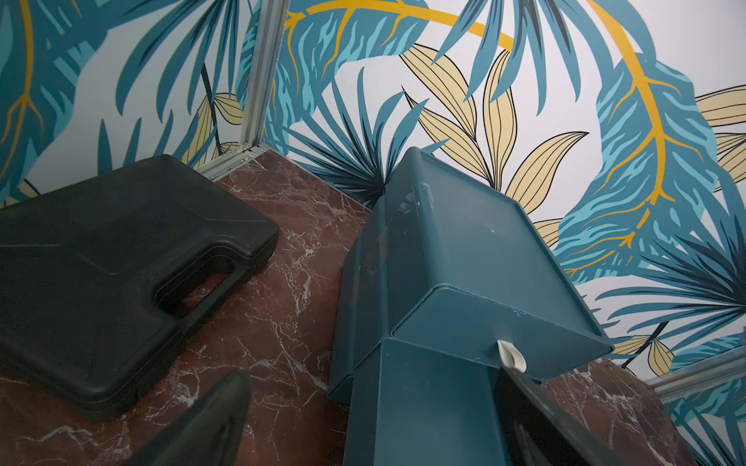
how much left or right till im lined up with the flat black case @ 101,273
Tell me briefly.
That's 23.7 cm to the left.
Can you tell how far the flat black case @ 101,273 is from the camera? Tell me briefly.
22.7 cm, roughly.
